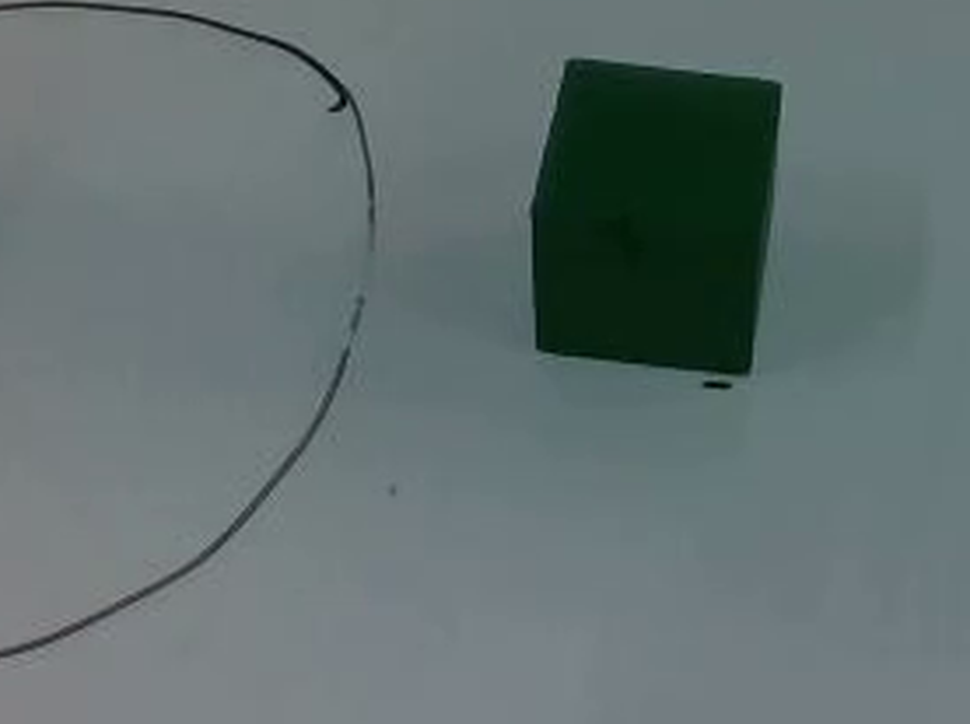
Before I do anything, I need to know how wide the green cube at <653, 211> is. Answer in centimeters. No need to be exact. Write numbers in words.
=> Five centimetres.
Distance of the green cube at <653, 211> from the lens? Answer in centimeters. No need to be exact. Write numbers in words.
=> Forty-five centimetres.
